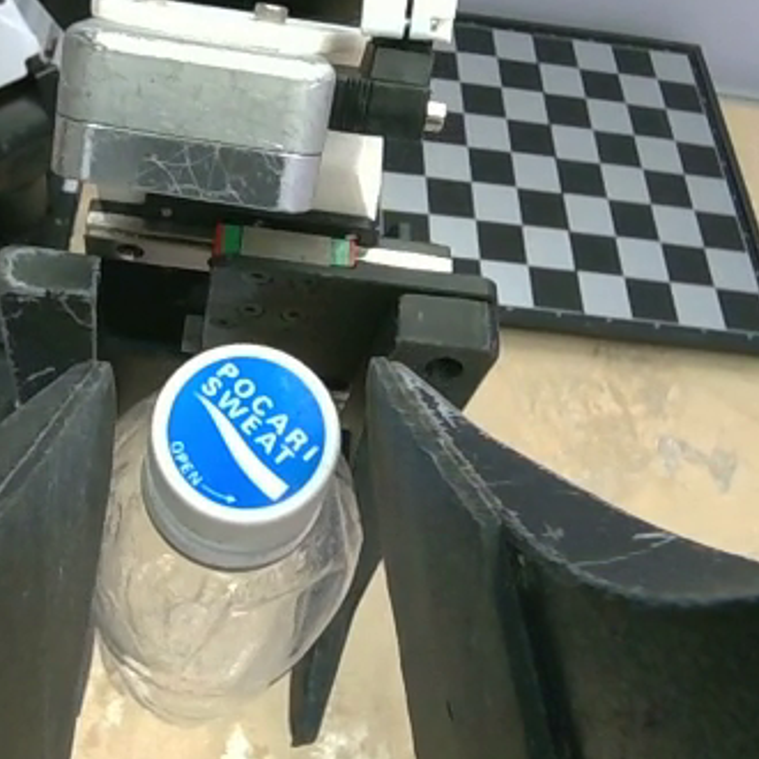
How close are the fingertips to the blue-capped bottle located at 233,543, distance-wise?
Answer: About 1.0 in.
